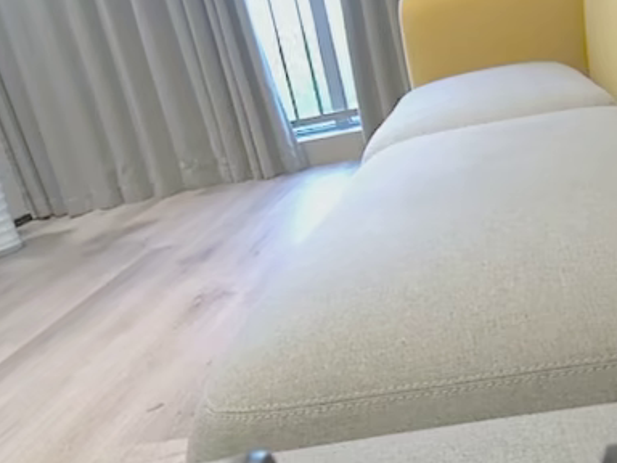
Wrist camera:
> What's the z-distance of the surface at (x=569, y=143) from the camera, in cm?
113.9 cm
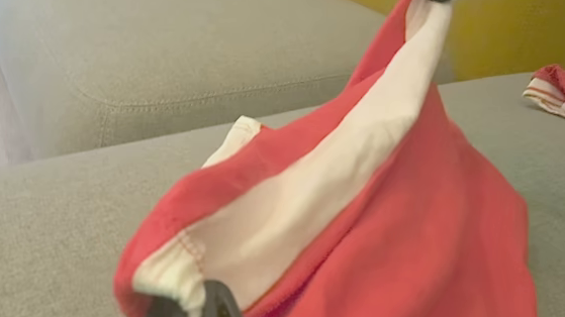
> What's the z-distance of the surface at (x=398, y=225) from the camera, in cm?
15.8 cm
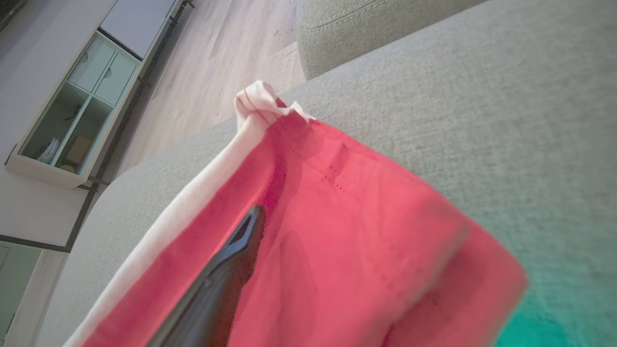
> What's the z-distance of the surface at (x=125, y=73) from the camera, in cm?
168.4 cm
